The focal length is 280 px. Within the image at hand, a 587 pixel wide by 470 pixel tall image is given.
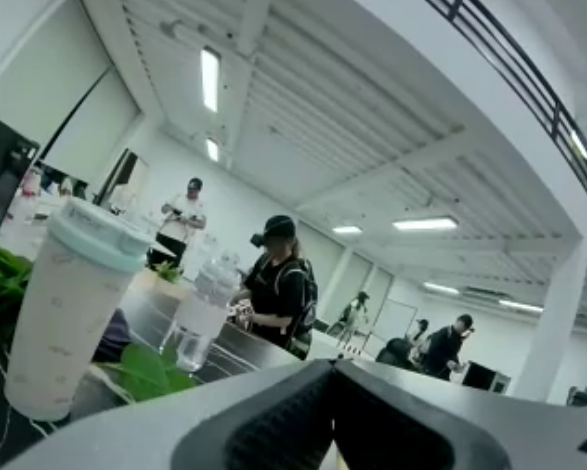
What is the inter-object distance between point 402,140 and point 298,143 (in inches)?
64.36

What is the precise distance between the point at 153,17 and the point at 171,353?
366.5cm

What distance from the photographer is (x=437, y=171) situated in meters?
2.698

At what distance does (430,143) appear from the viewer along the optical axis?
2370mm

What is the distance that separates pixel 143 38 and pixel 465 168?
163.73 inches

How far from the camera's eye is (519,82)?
71.94 inches

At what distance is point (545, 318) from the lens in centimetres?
189.7

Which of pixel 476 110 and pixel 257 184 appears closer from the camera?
pixel 476 110

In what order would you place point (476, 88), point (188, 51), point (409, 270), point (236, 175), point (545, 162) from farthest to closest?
point (236, 175)
point (409, 270)
point (188, 51)
point (545, 162)
point (476, 88)

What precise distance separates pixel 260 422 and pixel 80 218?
0.201m

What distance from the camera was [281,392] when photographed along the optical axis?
82 mm

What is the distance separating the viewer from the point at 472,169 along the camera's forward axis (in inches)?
92.37

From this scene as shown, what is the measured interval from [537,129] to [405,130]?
1171mm

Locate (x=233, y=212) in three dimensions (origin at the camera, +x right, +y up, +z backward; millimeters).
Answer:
(-1301, 475, -6008)

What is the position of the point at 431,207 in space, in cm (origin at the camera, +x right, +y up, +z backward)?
(183.9, 37.0, -344.1)

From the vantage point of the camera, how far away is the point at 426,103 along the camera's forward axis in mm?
1961

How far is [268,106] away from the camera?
3.279m

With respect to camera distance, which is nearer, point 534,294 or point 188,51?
point 188,51

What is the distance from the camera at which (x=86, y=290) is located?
0.623ft

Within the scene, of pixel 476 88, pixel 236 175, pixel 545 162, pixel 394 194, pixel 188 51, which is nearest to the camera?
pixel 476 88

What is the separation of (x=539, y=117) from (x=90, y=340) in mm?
3191

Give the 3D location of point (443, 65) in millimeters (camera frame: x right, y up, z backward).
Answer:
(887, 1037, -1391)

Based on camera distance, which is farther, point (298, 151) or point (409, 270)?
point (409, 270)
